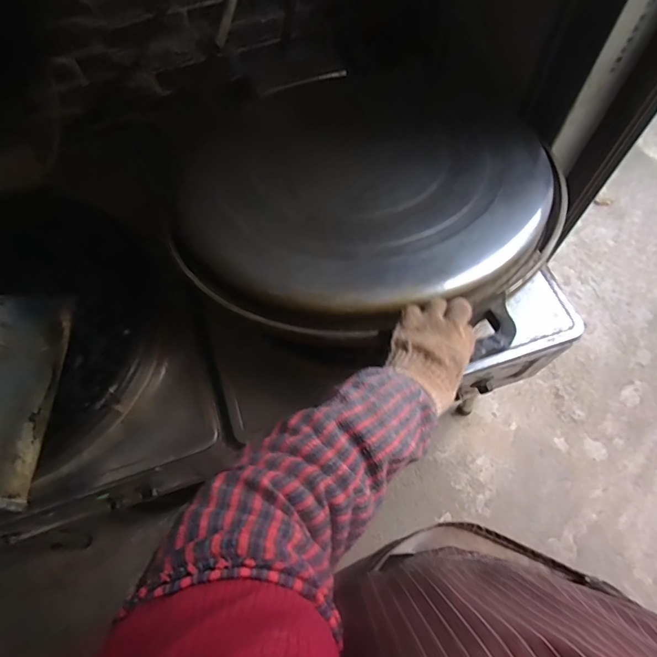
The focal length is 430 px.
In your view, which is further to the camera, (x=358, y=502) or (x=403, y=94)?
(x=403, y=94)

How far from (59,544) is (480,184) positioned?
4.596ft

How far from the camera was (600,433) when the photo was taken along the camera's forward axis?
1.340 m

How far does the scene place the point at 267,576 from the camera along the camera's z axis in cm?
22.0

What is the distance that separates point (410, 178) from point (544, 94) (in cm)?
27.8

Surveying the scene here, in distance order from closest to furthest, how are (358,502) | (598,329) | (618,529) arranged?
(358,502)
(618,529)
(598,329)

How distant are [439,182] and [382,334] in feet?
0.854

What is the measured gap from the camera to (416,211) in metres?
0.596

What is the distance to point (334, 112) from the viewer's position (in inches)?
40.89

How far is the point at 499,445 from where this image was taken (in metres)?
1.330

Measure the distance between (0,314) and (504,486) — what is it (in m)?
1.288

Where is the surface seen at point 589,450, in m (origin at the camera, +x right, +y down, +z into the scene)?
(0.794, 0.372, 1.312)

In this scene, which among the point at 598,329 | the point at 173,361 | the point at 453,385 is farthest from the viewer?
the point at 598,329

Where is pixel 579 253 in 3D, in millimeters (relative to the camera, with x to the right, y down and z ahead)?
(942, -281, 1617)

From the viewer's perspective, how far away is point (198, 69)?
3.318 feet

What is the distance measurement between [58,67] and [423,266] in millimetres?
859

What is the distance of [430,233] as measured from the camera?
1.885 feet

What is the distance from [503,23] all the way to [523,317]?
19.55 inches

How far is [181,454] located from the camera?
0.692m

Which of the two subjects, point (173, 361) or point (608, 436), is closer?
point (173, 361)

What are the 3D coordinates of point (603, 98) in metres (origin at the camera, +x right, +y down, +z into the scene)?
(0.410, -0.343, 0.643)

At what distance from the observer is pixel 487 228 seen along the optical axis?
577 millimetres

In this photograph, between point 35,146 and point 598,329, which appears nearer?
point 35,146
